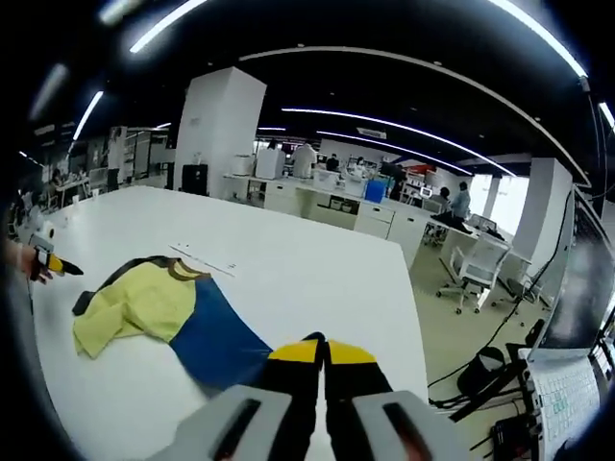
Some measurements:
> Which is further into the scene, the spot at (313, 321) or the spot at (416, 389)?
spot at (313, 321)
> Which is further into the scene, the spot at (198, 139) or the spot at (432, 206)?
spot at (432, 206)
> Which is further into the scene, the spot at (372, 321) or the spot at (180, 313)?
spot at (372, 321)
> How much is the distance from the spot at (313, 321) to the spot at (198, 139)? Use centimetres.
319.8
> How far is the spot at (364, 227) from where the picture was taken? Use centimetres.
222.8
> The spot at (180, 313) and the spot at (432, 206): distance? Use centimetres.
417.7
